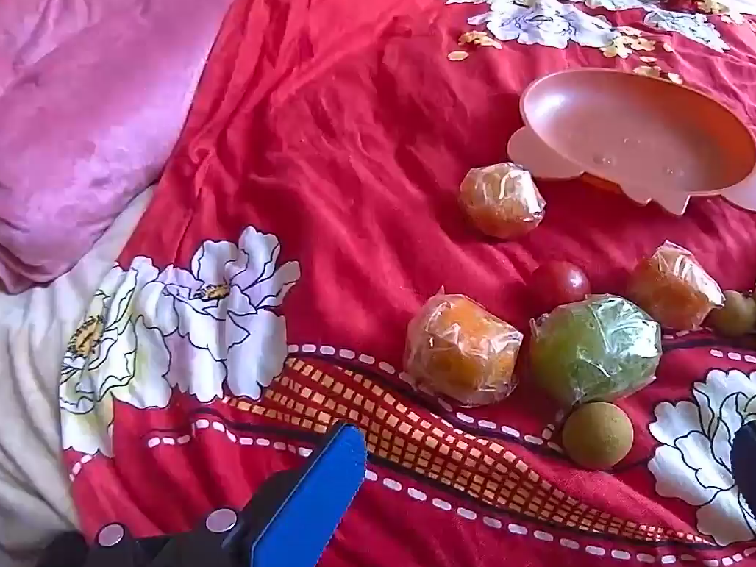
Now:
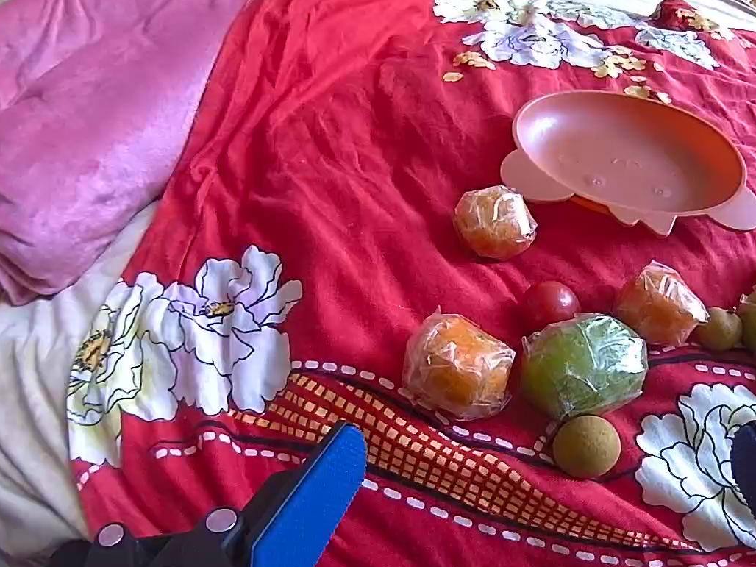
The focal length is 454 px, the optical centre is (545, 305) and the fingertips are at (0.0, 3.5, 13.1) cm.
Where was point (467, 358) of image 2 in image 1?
[472, 341]
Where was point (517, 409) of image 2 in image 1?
[524, 395]
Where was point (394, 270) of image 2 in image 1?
[396, 249]
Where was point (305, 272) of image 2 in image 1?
[304, 252]
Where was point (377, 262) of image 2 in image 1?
[379, 242]
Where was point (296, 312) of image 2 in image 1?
[293, 294]
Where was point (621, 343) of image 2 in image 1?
[634, 326]
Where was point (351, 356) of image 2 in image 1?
[350, 339]
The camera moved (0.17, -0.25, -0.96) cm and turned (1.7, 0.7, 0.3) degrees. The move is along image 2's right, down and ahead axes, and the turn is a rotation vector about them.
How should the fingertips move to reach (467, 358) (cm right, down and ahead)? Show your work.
In image 1: (472, 341)
Lens distortion: small
Without the rotation = (472, 341) rotated by (-1.7, -0.7, -0.3) degrees = (466, 355)
Disparity in y = 355 - 358 = -3 px, too small to triangulate
Depth ≈ 16.6 cm
Right of the camera = (x - centre x) × depth / focal length = (467 - 545) × 16.6 / 454 = -2.9 cm
Down from the camera = (y - centre y) × depth / focal length = (358 - 305) × 16.6 / 454 = 1.9 cm
Offset = (right, down, depth) - fingertips = (-2.9, 1.9, 16.6) - (0.0, 3.5, 13.1) = (-2.9, -1.6, 3.5) cm
Between the fingers? no
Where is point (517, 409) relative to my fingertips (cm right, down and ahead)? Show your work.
In image 1: (524, 395)
Lens distortion: small
Without the rotation = (524, 395) rotated by (-1.7, -0.7, -0.3) degrees = (519, 409)
Disparity in x = 519 - 517 = 2 px, too small to triangulate
Depth ≈ 18.8 cm
Right of the camera = (x - centre x) × depth / focal length = (517 - 545) × 18.8 / 454 = -1.2 cm
Down from the camera = (y - centre y) × depth / focal length = (409 - 305) × 18.8 / 454 = 4.3 cm
Offset = (right, down, depth) - fingertips = (-1.2, 4.3, 18.8) - (0.0, 3.5, 13.1) = (-1.2, 0.8, 5.7) cm
Between the fingers? no
